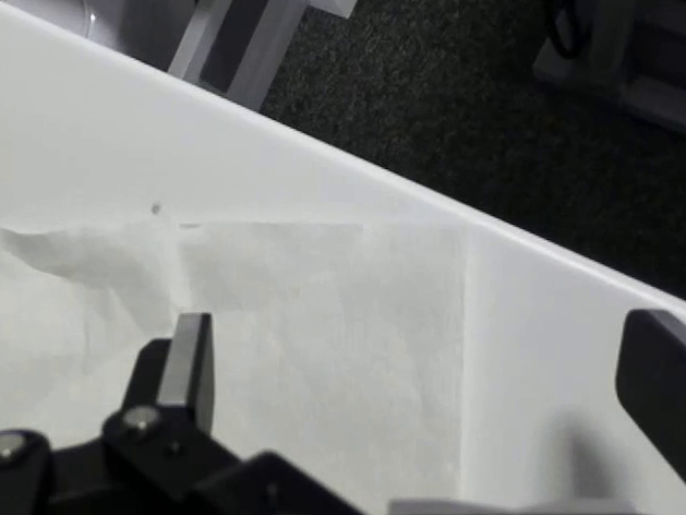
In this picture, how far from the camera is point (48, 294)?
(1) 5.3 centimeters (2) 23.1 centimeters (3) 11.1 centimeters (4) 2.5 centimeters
2
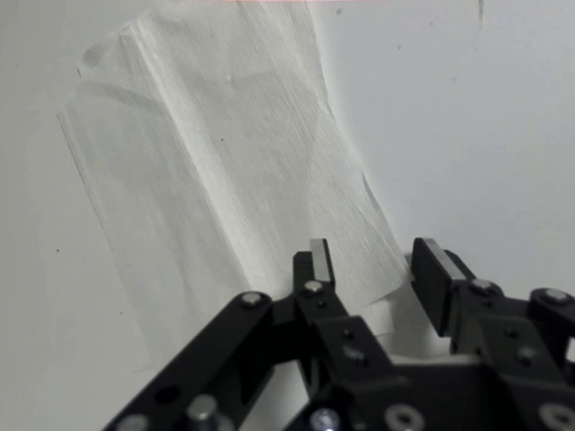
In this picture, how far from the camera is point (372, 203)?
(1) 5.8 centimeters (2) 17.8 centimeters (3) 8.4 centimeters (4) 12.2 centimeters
2
